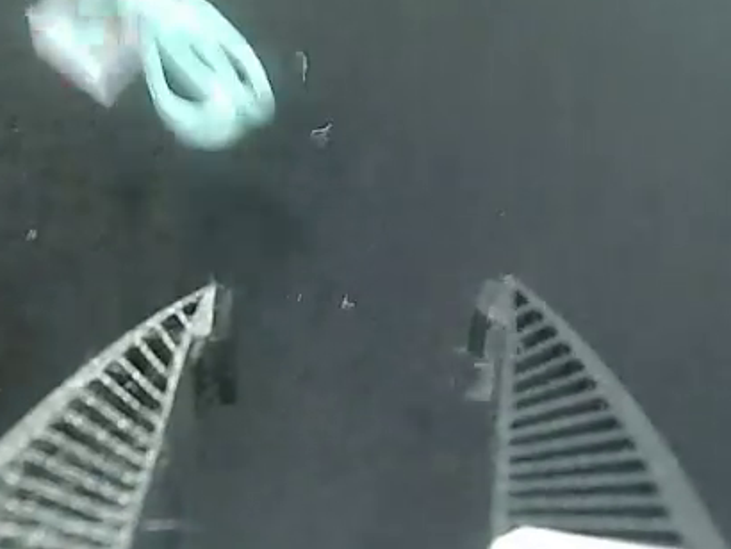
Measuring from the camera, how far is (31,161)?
0.275 metres

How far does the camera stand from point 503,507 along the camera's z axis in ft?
0.298

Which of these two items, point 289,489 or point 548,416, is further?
point 289,489

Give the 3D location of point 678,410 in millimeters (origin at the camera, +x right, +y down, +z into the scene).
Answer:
(108, 47, 297)

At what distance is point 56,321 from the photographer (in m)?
0.254

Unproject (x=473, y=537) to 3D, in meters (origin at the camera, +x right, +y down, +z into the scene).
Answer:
(0.033, 0.080, 0.260)

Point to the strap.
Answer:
(148, 38)

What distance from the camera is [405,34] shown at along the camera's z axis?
0.343 metres

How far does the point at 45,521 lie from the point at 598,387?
0.221 feet

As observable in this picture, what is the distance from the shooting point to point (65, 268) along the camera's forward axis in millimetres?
262

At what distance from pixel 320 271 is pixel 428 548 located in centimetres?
9.5

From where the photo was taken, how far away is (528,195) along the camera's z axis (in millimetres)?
322

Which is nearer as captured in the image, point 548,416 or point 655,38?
point 548,416

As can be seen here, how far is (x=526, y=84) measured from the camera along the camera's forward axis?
0.347 m

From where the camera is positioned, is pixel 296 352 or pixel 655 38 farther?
pixel 655 38

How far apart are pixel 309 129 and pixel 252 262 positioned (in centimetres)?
6.3

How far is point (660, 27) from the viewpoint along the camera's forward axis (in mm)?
382

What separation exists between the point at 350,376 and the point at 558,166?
0.129 metres
